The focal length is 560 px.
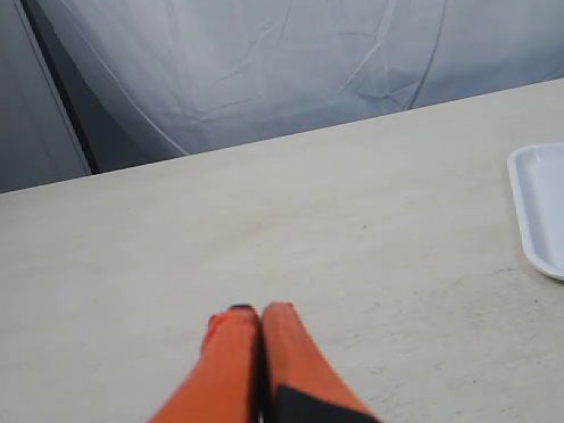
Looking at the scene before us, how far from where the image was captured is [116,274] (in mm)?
515

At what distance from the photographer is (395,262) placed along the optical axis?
1.512 ft

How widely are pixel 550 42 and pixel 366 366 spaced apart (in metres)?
0.584

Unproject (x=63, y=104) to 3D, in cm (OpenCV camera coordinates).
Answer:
(-32.5, -16.0, 81.7)

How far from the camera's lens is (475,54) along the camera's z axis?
760mm

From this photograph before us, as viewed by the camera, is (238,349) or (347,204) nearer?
(238,349)

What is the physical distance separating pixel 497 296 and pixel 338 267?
12.0 centimetres

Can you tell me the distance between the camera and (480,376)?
13.97 inches

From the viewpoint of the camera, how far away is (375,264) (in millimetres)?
462

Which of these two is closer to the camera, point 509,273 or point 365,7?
point 509,273

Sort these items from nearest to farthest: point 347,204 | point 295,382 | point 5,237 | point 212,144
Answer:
point 295,382, point 347,204, point 5,237, point 212,144

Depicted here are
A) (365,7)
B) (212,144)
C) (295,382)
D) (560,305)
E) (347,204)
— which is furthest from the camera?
(212,144)

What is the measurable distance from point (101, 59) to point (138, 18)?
8.4 cm

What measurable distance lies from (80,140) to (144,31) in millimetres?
215

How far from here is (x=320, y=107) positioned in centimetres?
78.8

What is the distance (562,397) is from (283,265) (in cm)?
22.4

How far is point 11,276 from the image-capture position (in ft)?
1.787

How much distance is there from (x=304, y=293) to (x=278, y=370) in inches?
14.08

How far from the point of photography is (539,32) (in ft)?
2.458

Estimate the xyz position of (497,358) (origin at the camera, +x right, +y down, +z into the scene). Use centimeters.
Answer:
(13.5, 9.2, 36.4)

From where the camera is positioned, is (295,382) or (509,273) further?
(509,273)

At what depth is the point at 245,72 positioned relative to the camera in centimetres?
75.8

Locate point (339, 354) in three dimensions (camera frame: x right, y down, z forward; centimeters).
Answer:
(3.9, 9.6, 38.4)
